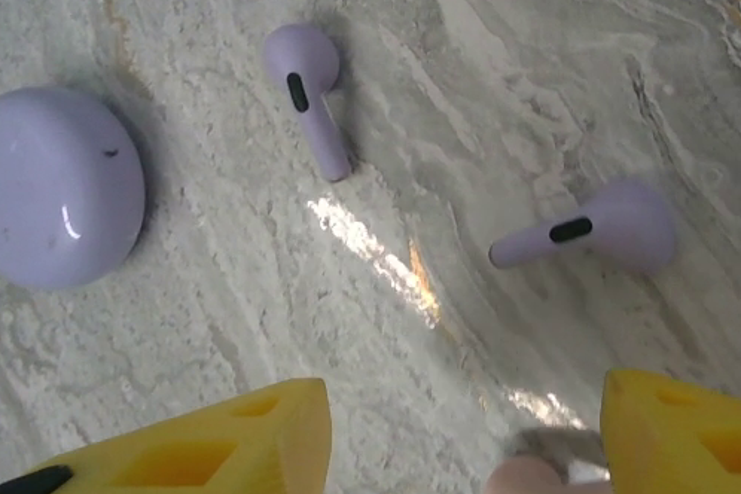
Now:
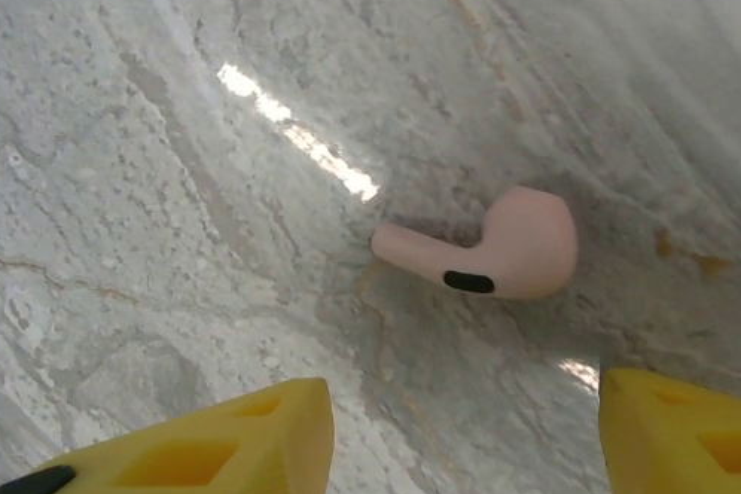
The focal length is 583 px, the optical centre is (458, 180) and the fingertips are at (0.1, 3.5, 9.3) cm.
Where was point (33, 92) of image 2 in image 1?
[145, 342]
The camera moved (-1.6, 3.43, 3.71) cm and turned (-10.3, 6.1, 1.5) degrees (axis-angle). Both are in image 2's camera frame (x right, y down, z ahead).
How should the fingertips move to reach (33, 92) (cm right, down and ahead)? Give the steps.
Same point in image 1: (145, 342)
Lens distortion: small
Without the rotation = (145, 342) rotated by (10.3, -6.1, -1.5) degrees = (76, 249)
Disparity in y = 249 - 92 = 157 px
Pixels from centre = 249 - 180 = 69 px
Depth = (focal length * move down - pixels from centre * move ahead) / disparity = (583 * 3.43 - 69 * 3.71) / 157 = (1999.69 - 255.99) / 157 = 1743.7 / 157 = 11.1 cm
Right of the camera = (x - centre x) * depth / focal length = (33 - 458) * 11.1 / 583 = -8.1 cm
Down from the camera = (y - centre y) * depth / focal length = (92 - 180) * 11.1 / 583 = -1.7 cm
From the fingertips = (right, down, depth) - fingertips = (-8.1, -1.7, 11.1) - (0.1, 3.5, 9.3) = (-8.2, -5.2, 1.8) cm
Would closing now pinch that exact spot? no
